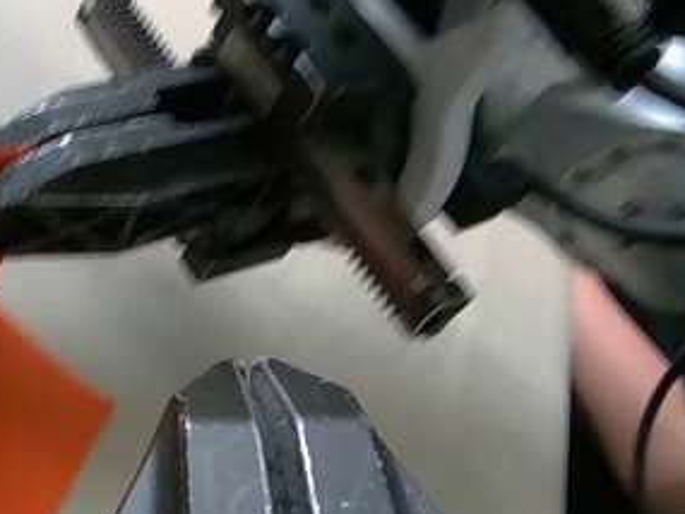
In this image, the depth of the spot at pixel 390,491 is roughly 7 cm.
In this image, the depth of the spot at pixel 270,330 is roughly 26 cm.
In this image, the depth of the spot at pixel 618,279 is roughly 30 cm.
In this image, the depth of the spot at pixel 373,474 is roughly 7 cm.
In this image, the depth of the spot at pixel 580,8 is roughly 18 cm.
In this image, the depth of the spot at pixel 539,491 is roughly 31 cm.
